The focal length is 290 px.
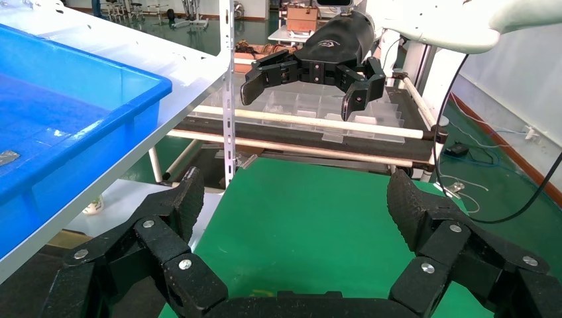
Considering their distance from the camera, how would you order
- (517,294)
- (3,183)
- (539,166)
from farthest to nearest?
(539,166), (3,183), (517,294)

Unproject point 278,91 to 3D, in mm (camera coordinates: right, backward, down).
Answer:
(-16, -1253, -308)

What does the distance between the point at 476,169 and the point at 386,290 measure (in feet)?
8.11

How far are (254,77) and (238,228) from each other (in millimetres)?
373

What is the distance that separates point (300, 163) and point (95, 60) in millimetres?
552

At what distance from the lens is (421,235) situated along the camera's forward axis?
0.402 feet

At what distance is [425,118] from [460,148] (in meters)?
1.94

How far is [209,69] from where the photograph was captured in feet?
1.97

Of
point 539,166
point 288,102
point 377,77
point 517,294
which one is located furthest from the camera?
point 539,166

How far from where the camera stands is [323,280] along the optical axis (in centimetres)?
51.5

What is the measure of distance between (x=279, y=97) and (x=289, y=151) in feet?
1.00

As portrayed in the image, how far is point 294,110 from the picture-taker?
43.65 inches

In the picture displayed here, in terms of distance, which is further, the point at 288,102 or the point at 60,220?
the point at 288,102

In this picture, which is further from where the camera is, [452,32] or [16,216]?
[452,32]

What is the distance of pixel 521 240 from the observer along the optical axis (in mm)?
1845

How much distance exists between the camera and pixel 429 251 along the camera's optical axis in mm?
93

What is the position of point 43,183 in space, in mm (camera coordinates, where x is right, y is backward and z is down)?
(-185, -222, 17)

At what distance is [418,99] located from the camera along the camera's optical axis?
3.964 feet

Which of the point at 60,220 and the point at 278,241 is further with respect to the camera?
the point at 278,241

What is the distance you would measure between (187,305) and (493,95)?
12.242 ft

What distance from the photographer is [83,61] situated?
379 millimetres

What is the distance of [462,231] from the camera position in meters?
0.10

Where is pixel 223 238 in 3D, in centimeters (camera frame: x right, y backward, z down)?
(-11.8, -57.9, 15.4)
